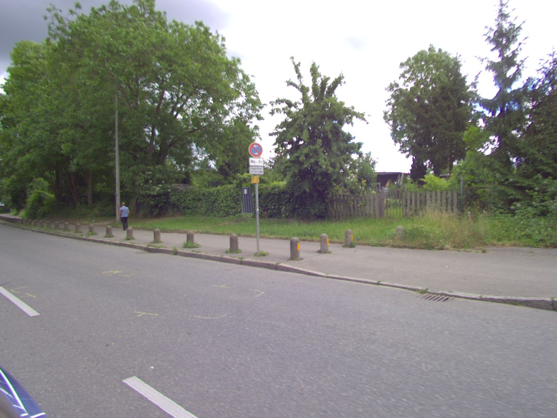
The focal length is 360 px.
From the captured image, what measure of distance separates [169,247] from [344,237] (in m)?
6.52

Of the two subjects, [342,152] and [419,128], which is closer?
[342,152]

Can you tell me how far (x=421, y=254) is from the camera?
32.3 ft

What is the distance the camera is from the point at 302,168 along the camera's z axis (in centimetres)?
1775

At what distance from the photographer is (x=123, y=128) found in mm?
29377

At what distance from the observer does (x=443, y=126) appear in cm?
2642

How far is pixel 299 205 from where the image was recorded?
67.6 ft

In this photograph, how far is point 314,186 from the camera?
1851 cm

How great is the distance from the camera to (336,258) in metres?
9.81

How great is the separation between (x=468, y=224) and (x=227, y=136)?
18046 millimetres

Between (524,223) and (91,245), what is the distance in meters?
17.6

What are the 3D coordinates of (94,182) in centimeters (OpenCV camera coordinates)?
(-2056, -285, 4110)

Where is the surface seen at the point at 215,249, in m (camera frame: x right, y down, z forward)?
(-2.21, 1.37, 12.79)

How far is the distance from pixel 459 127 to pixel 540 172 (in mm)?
14721

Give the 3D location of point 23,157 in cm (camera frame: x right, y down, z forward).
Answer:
(-2450, -480, 3560)

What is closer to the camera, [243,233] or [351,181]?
[243,233]

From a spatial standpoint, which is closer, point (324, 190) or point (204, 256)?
point (204, 256)

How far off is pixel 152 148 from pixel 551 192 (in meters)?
25.6

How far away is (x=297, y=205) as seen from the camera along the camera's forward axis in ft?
68.3

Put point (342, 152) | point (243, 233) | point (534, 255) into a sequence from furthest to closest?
point (342, 152), point (243, 233), point (534, 255)

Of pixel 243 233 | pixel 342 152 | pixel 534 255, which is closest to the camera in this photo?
pixel 534 255

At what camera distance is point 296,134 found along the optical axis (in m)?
18.0

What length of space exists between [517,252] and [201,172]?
29.3 meters
